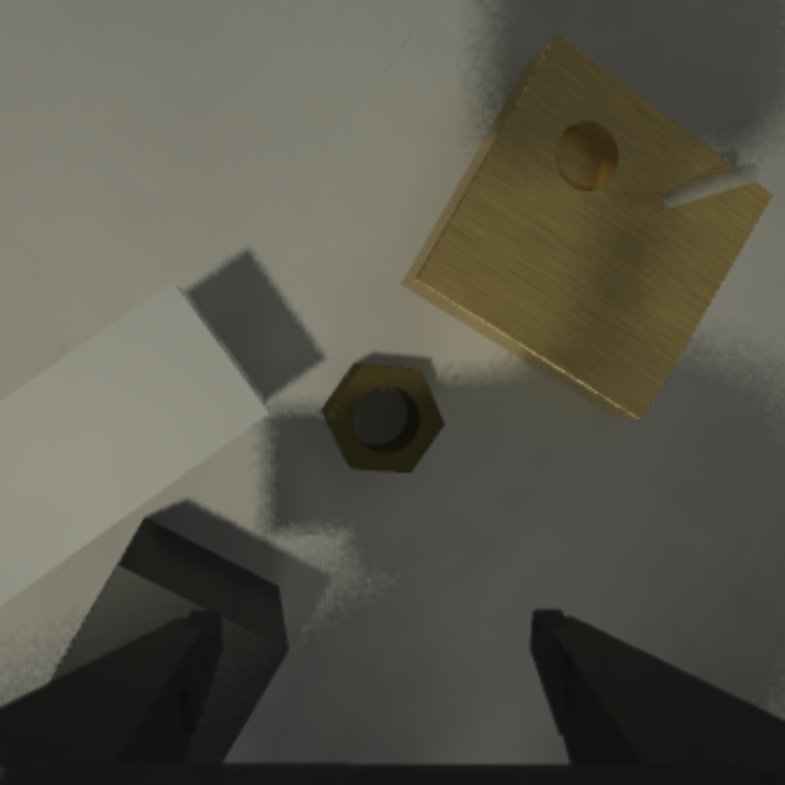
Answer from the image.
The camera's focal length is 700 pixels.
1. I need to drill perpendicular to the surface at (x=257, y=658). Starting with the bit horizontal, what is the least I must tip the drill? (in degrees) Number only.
90
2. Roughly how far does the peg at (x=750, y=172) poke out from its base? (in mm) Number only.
42
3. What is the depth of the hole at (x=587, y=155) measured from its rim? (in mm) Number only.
13
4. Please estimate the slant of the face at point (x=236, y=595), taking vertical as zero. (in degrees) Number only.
0
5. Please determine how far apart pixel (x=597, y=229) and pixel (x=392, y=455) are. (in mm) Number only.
113
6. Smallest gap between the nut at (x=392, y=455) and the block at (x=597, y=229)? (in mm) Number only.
26
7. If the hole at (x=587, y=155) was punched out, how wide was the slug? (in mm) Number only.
25
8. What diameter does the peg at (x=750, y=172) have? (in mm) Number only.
6
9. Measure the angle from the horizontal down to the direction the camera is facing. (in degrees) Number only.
77
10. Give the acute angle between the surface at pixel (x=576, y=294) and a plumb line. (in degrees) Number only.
90
